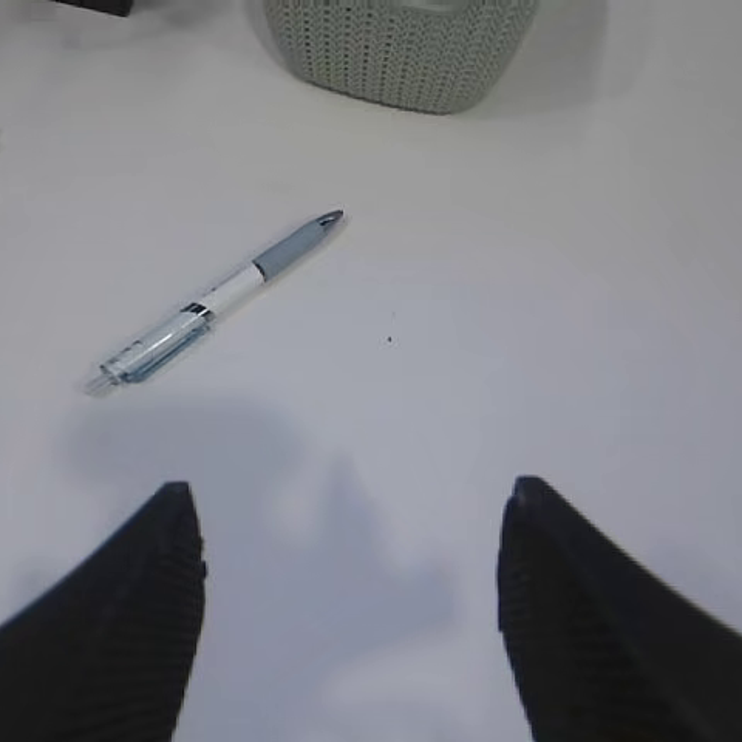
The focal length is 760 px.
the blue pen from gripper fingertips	24cm
